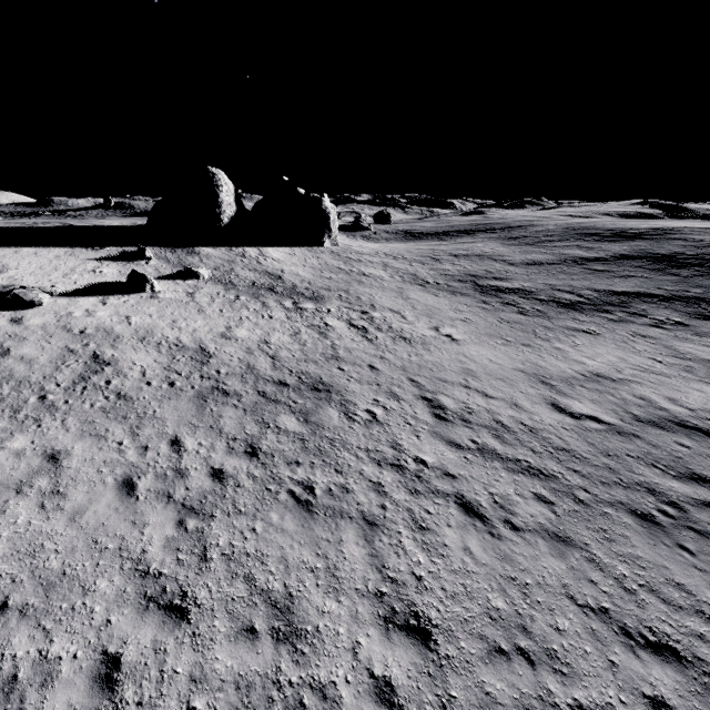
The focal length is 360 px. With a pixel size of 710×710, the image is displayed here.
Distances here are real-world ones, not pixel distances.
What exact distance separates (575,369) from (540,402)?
401cm

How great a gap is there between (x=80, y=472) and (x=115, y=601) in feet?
12.6

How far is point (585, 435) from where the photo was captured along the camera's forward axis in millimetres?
11484

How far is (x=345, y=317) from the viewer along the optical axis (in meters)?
21.6

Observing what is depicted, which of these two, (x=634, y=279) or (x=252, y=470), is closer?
(x=252, y=470)

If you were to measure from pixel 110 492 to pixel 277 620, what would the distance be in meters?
5.02

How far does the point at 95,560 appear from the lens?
6723 mm

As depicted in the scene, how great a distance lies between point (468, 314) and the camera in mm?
23203

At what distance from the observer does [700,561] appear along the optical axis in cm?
746

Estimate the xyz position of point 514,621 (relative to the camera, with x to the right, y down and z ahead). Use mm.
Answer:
(2817, 4721, 6281)

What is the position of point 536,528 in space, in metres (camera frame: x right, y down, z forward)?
(4.15, 3.97, 8.12)

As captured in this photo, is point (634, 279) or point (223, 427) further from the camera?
point (634, 279)

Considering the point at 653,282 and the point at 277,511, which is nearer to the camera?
the point at 277,511

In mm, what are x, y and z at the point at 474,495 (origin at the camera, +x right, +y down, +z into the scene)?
(3018, 3552, 8984)

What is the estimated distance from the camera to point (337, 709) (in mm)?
5059

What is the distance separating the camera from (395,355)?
16.9 m

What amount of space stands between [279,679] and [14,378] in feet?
41.2

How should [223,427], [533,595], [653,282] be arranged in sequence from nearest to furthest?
[533,595]
[223,427]
[653,282]

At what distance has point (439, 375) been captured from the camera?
49.9 feet

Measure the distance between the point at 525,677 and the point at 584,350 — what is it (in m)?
16.2

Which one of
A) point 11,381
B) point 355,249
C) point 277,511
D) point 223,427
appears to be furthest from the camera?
point 355,249

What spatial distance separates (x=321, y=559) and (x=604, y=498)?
7.29 m

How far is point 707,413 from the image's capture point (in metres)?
12.7
